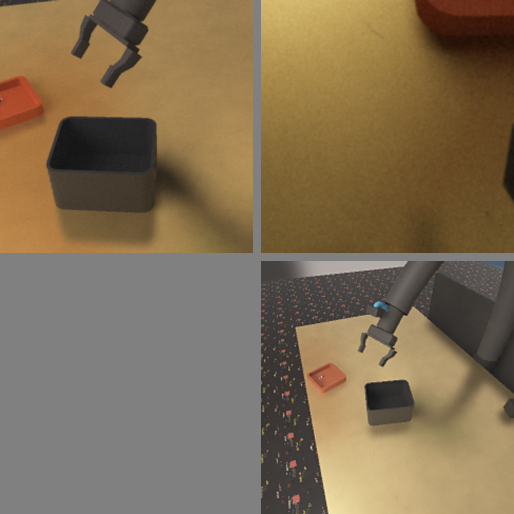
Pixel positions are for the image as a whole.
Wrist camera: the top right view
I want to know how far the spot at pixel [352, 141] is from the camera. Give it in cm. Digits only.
21.2
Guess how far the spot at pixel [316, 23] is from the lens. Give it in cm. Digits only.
22.4
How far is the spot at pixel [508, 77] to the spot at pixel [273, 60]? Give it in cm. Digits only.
9.2
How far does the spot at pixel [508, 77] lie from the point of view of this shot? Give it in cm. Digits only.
22.5
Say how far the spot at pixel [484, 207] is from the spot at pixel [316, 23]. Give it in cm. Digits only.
9.5
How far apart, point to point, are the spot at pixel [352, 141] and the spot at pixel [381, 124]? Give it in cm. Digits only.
1.3
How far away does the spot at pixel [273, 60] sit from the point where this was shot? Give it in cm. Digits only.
21.8
